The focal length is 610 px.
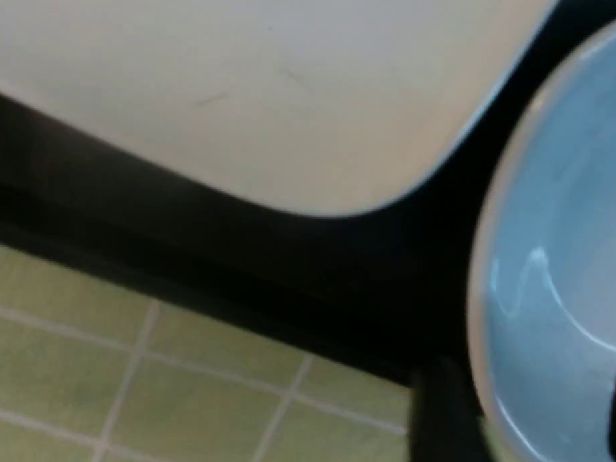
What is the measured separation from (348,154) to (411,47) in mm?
31

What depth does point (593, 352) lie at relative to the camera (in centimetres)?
17.6

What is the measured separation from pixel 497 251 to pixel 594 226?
3.5cm

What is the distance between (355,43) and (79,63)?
68mm

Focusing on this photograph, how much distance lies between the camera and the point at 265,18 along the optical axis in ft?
0.494

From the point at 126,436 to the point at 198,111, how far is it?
0.105m

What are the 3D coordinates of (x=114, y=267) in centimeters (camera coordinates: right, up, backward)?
(-5.3, -1.0, -16.8)

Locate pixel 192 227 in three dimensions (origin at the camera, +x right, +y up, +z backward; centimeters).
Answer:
(-3.2, 0.1, -16.7)

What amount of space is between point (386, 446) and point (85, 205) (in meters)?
0.117

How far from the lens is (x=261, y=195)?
0.522ft

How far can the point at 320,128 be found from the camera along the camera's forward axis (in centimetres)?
15.6

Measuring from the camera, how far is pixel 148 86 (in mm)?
153

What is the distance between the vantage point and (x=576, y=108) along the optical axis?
14.6 cm

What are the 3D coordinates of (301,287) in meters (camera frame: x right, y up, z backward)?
(-0.002, -0.016, -0.173)

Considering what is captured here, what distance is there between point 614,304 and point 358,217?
3.12 inches

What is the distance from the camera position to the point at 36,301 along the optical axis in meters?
0.176

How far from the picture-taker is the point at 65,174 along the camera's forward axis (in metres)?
0.163

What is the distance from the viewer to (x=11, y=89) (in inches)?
5.89
